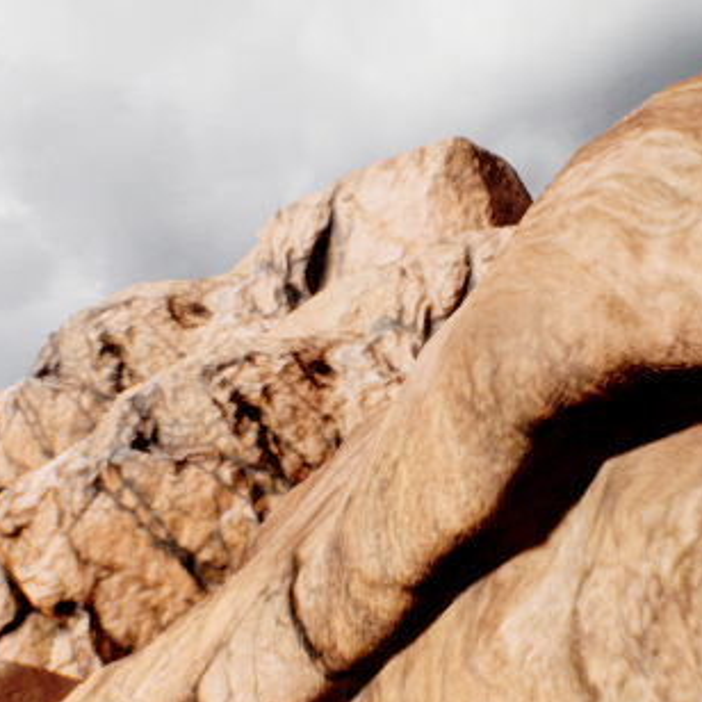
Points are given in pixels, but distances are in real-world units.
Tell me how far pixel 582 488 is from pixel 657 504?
1184 mm

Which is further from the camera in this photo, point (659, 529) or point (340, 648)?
point (340, 648)

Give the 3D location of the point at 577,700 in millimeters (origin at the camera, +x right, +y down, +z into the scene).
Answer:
(2097, 3217, 6390)

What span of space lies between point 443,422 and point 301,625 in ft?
11.5

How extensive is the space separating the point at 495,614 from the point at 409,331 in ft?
131

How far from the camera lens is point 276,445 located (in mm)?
41237

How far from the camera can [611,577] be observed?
6393 millimetres

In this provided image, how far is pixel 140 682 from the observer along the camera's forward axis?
1104 centimetres

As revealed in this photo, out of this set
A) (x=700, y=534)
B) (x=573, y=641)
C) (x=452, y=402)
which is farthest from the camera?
(x=452, y=402)

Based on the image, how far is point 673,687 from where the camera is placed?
19.2 feet

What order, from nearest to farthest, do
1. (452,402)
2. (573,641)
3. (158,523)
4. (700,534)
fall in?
(700,534)
(573,641)
(452,402)
(158,523)

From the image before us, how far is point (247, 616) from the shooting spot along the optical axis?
1034 cm

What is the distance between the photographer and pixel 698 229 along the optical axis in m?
6.12

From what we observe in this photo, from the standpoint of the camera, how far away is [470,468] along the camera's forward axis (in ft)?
23.9

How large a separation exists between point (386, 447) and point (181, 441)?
1368 inches

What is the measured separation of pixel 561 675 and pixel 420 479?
2385 mm

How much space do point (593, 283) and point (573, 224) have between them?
0.73 m

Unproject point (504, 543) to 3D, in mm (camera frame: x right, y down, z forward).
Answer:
(1697, 2094, 7701)

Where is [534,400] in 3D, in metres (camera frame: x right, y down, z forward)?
(1.83, 0.49, 6.96)

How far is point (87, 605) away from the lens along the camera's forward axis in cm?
3980

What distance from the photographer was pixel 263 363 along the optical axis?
143 ft

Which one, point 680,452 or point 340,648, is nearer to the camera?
point 680,452

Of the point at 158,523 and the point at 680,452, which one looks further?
the point at 158,523
